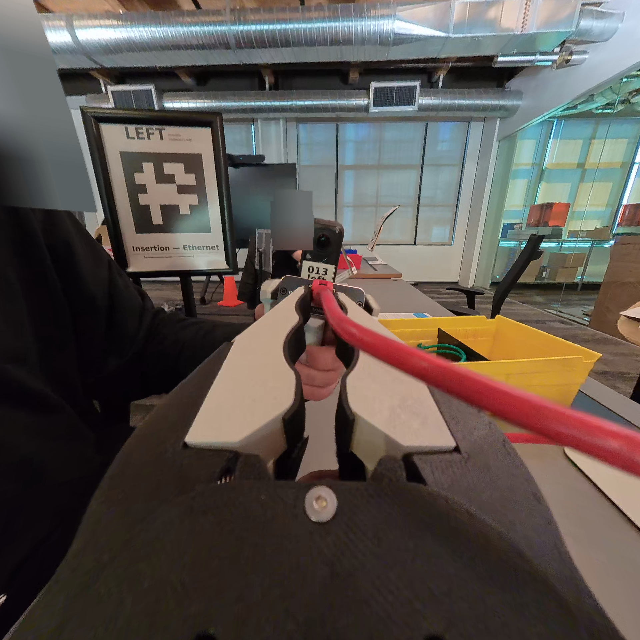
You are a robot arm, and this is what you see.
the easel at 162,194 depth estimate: 544 millimetres
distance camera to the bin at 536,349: 502 millimetres
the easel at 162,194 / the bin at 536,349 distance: 789 millimetres
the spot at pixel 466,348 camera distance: 492 millimetres
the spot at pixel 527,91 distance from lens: 3711 millimetres
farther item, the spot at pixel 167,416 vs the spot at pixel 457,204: the spot at pixel 457,204
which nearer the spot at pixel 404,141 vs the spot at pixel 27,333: the spot at pixel 27,333
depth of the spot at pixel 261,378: 81 millimetres
